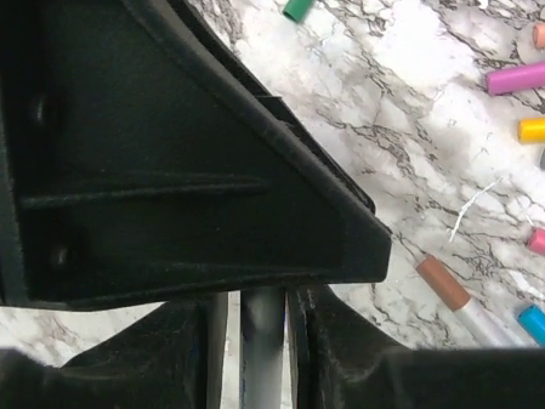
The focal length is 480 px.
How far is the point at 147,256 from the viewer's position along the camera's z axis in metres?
0.108

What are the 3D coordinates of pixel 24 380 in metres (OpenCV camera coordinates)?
(-0.020, 0.014, 0.038)

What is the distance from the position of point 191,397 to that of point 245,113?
56mm

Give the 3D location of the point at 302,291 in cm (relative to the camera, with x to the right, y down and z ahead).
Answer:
(0.8, 2.2, 12.0)

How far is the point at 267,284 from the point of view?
0.110 metres

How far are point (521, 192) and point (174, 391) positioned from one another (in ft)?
0.756

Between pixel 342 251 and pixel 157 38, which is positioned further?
pixel 342 251

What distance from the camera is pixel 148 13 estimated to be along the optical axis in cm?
8.3

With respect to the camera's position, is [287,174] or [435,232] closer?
[287,174]

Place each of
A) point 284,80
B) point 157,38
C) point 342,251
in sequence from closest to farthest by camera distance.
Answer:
1. point 157,38
2. point 342,251
3. point 284,80

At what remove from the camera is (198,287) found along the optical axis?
0.106 metres

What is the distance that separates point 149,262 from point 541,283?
0.217 meters

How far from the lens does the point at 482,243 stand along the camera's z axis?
254 millimetres

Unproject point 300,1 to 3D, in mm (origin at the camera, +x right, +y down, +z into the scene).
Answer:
(17, -121, 285)

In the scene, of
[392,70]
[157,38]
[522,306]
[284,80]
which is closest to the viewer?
[157,38]

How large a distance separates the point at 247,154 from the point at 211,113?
0.011m

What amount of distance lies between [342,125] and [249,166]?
0.621ft

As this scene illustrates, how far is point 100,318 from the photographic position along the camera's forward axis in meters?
0.326

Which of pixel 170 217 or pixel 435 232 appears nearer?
pixel 170 217

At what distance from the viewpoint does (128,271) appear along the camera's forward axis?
0.106m

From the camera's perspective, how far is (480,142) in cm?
25.7

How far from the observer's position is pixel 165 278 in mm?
106

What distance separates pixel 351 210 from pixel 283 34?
217mm
